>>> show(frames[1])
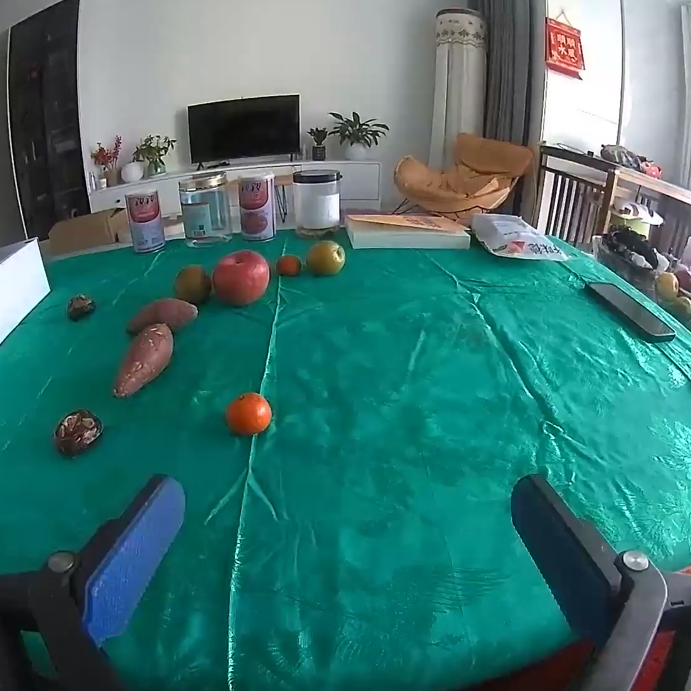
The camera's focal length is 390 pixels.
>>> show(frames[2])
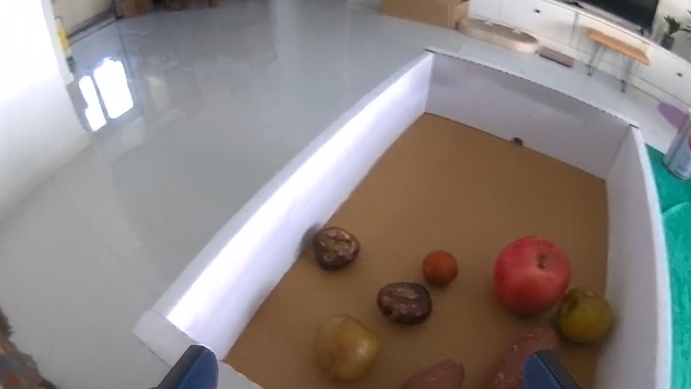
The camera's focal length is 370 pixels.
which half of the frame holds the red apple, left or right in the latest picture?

Right

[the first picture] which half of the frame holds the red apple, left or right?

Left

